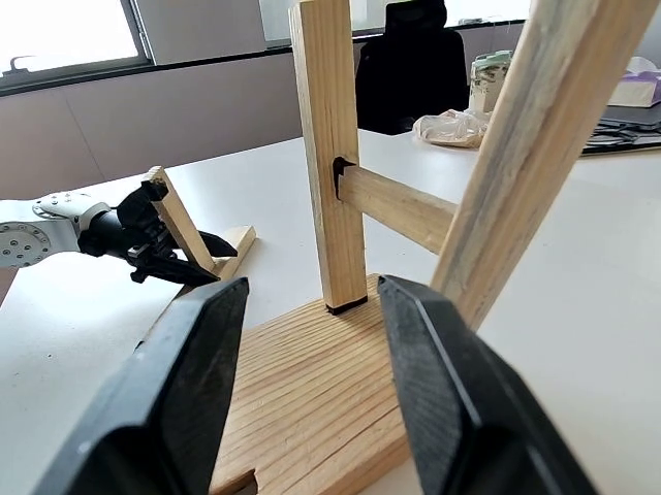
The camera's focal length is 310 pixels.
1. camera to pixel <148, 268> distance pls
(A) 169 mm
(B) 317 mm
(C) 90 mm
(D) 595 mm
(B) 317 mm
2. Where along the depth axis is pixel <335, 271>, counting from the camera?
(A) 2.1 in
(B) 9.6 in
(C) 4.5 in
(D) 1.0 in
(B) 9.6 in
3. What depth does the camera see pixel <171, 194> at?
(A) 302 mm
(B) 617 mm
(A) 302 mm
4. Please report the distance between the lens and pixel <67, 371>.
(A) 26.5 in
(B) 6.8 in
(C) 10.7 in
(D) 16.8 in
(C) 10.7 in
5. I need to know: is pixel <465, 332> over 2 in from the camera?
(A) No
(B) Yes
(B) Yes
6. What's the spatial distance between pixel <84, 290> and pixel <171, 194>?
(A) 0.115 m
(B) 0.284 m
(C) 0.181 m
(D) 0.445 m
(C) 0.181 m
